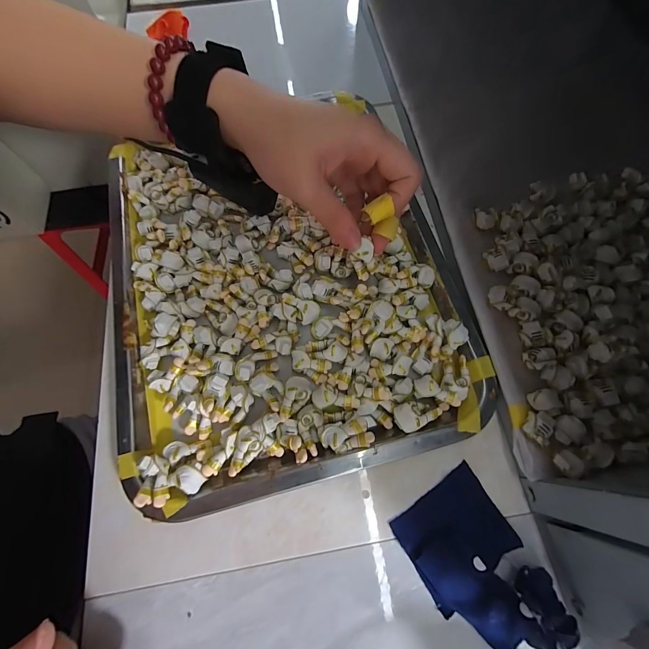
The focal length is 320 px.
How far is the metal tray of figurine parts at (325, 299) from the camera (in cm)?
25.4
